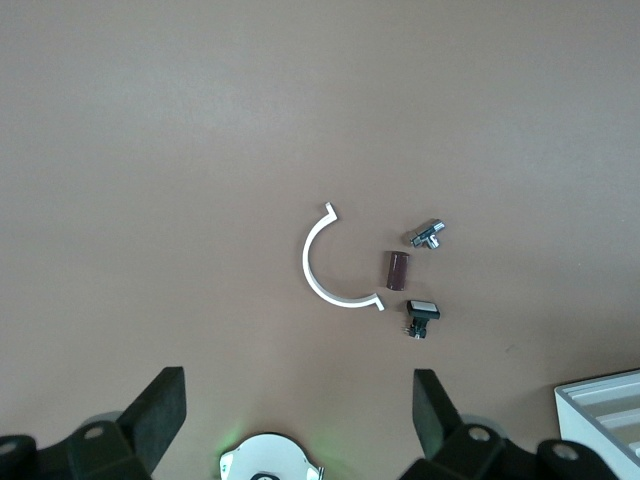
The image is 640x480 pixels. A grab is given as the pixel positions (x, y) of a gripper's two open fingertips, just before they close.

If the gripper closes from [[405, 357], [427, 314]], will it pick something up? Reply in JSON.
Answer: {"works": false, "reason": "finger_hits_object"}

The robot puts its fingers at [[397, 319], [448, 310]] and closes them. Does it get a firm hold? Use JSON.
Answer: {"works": true}

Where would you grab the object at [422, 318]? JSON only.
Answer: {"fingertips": [[403, 319], [441, 316]]}

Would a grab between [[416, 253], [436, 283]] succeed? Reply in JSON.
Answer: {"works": false, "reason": "misses"}

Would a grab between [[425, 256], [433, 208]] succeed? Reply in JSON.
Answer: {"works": true}

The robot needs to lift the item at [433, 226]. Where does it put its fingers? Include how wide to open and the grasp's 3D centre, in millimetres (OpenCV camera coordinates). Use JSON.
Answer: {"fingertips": [[419, 222], [437, 250]], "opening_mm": 57, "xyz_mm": [174, -12, 640]}

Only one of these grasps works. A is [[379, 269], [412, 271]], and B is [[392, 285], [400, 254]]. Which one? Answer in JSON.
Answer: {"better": "A", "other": "too_narrow"}

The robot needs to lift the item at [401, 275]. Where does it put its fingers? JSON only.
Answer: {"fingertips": [[382, 268], [410, 270]]}

